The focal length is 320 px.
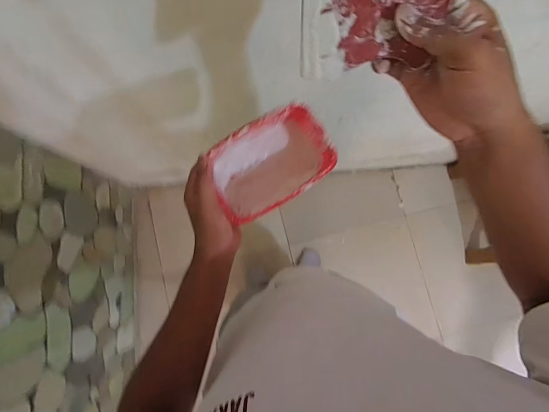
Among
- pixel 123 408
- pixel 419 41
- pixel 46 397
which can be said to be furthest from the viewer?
pixel 46 397

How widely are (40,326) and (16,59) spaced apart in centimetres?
66.3

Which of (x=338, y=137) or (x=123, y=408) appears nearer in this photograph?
(x=123, y=408)

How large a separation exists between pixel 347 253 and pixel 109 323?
112.6cm

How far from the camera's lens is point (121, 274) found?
4.365ft

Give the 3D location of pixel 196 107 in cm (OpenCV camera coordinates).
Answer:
(-18.6, -23.6, 75.9)

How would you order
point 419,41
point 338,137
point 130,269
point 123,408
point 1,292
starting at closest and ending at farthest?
1. point 419,41
2. point 123,408
3. point 1,292
4. point 130,269
5. point 338,137

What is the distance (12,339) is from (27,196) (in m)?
0.35

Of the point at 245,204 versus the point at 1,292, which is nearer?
the point at 245,204

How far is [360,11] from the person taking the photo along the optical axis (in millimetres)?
240

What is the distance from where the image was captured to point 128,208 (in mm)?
1468

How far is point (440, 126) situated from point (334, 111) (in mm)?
1318

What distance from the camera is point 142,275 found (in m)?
1.47

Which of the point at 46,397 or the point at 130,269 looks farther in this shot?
the point at 130,269

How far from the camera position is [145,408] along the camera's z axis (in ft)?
1.17

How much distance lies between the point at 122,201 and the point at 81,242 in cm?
42.0

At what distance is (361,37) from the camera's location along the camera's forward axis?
25.4 cm

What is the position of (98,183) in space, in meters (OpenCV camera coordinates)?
(-0.676, -0.085, 1.219)

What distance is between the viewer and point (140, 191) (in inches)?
59.44

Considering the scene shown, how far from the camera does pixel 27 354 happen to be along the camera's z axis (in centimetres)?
77.0

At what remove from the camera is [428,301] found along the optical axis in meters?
1.56

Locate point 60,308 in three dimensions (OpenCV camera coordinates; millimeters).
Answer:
(-615, 296, 915)

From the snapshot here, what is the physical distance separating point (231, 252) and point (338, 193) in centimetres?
129.1
